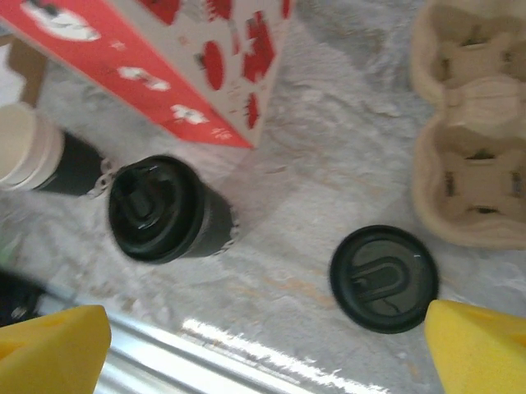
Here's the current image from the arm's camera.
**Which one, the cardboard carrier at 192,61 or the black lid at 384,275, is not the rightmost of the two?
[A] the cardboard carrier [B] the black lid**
A

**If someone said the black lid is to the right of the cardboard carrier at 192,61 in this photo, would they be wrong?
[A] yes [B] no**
B

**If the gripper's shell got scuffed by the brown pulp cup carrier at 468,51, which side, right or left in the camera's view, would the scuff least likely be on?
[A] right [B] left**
B

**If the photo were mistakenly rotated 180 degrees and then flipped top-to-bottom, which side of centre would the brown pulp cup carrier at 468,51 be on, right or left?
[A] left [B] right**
A

